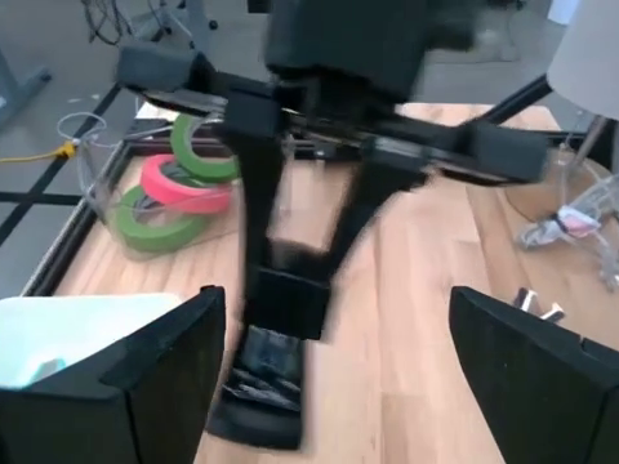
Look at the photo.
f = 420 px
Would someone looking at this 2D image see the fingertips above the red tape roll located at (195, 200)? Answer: No
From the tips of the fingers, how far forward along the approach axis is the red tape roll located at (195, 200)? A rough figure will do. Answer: Approximately 414mm
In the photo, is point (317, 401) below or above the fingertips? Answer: Below
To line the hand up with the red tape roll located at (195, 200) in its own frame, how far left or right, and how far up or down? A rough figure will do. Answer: Left 149mm, down 83mm
